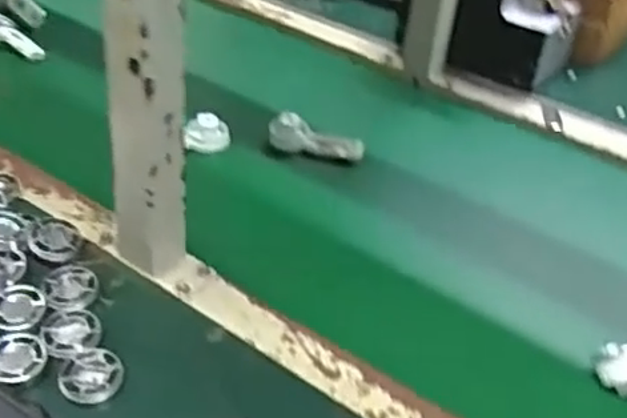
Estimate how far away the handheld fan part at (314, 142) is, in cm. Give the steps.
Edges: (268, 125), (363, 157)
True size ~ 9.9 cm
Apparent size = sqrt((363 - 268)**2 + (157 - 125)**2) = 100 px
Focal length ~ 800 px
Depth = focal length * true size / apparent size = 800 * 9.9 / 100 = 79.2 cm
